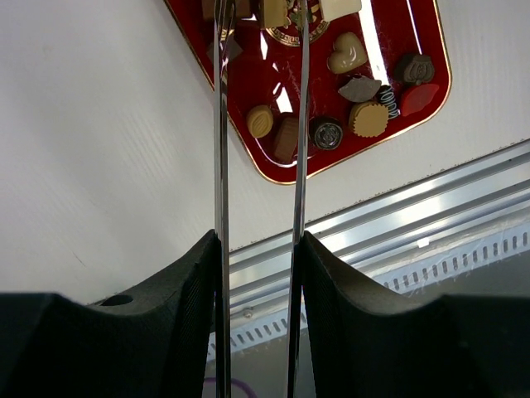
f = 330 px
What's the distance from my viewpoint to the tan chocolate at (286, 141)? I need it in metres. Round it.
0.26 m

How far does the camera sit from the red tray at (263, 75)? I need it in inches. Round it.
10 in

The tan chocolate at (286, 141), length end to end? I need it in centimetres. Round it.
3 cm

